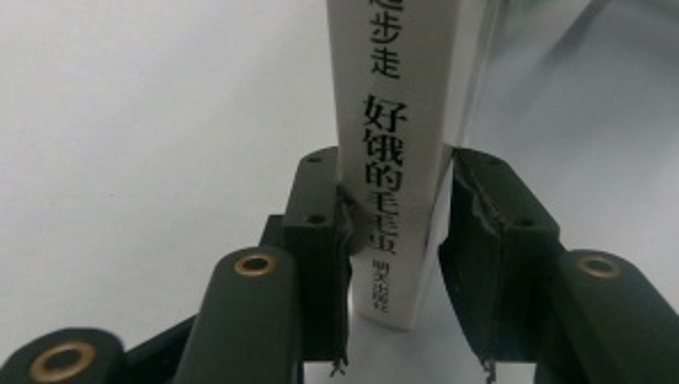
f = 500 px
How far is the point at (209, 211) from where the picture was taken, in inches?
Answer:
It's roughly 5.7 in from the lens.
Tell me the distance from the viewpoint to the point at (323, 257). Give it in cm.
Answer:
Looks like 7.8 cm.
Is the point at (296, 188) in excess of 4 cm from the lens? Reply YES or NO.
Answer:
YES.
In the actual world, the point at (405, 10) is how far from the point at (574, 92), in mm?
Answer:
approx 132 mm
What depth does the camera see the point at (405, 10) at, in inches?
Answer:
Somewhere near 2.3 in.
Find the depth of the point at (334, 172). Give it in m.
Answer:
Approximately 0.093 m.
